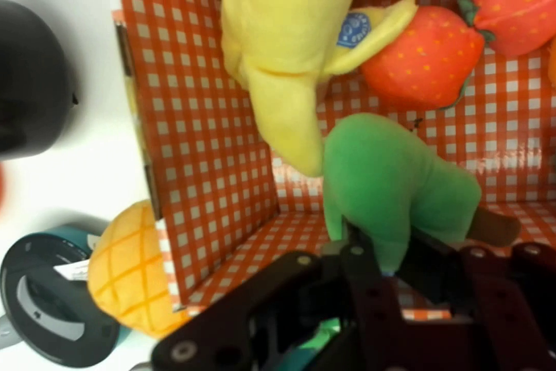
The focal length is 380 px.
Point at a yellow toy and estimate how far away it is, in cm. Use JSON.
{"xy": [126, 284], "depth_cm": 20.4}
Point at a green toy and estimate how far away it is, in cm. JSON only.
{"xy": [394, 188], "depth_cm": 14.4}
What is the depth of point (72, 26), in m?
0.271
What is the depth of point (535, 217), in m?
0.202
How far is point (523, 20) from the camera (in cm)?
16.7
